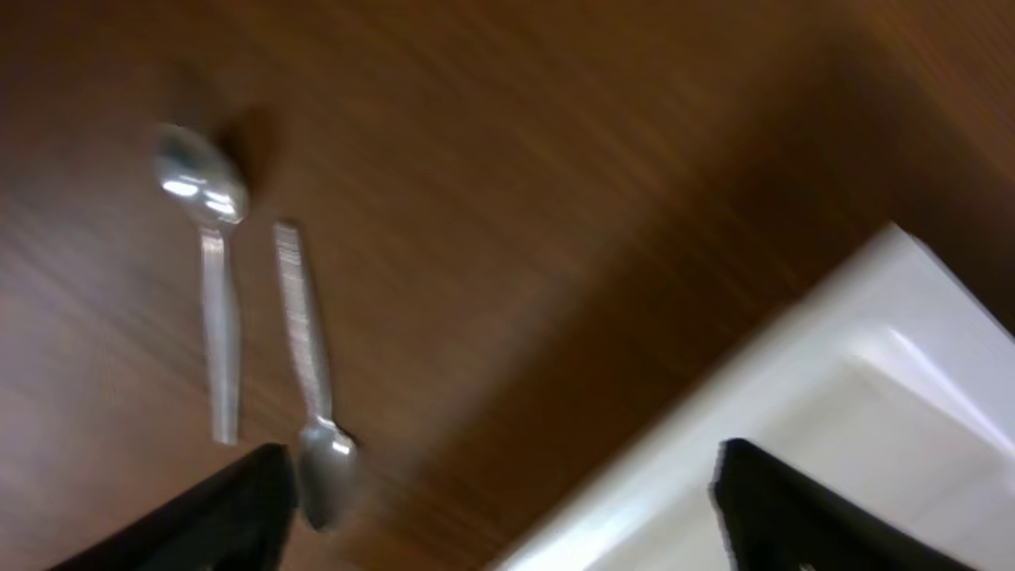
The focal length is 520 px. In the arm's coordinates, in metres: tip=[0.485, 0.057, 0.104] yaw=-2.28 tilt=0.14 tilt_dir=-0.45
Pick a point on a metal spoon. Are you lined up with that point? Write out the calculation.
Metal spoon: at (199, 176)
Going straight down, the gripper lands at: (517, 282)
Offset right in the picture ~ -0.120 m
Offset up in the picture ~ 0.039 m
Picture right, in the arm's axes = (cos(yaw), sin(yaw)) = (cos(-2.28), sin(-2.28)) = (-0.651, -0.759)
Picture up, in the arm's axes = (-sin(yaw), cos(yaw)) = (0.759, -0.651)
Move = offset right * picture right + offset up * picture up = -0.120 * (-0.651, -0.759) + 0.039 * (0.759, -0.651) = (0.108, 0.066) m
Target = tip + move = (0.485, 0.057) + (0.108, 0.066) = (0.593, 0.123) m
Distance to move = sqrt(0.108**2 + 0.066**2) = 0.127 m
Lined up (within 0.02 m)? 0.127 >= 0.02, so no
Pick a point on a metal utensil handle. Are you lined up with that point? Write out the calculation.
Metal utensil handle: at (294, 275)
Going straight down, the gripper lands at: (517, 282)
Offset right in the picture ~ -0.089 m
Offset up in the picture ~ 0.000 m
Picture right, in the arm's axes = (cos(yaw), sin(yaw)) = (cos(-2.28), sin(-2.28)) = (-0.651, -0.759)
Picture up, in the arm's axes = (-sin(yaw), cos(yaw)) = (0.759, -0.651)
Move = offset right * picture right + offset up * picture up = -0.089 * (-0.651, -0.759) + 0.000 * (0.759, -0.651) = (0.058, 0.068) m
Target = tip + move = (0.485, 0.057) + (0.058, 0.068) = (0.543, 0.125) m
Distance to move = sqrt(0.058**2 + 0.068**2) = 0.089 m
Lined up (within 0.02 m)? 0.089 >= 0.02, so no
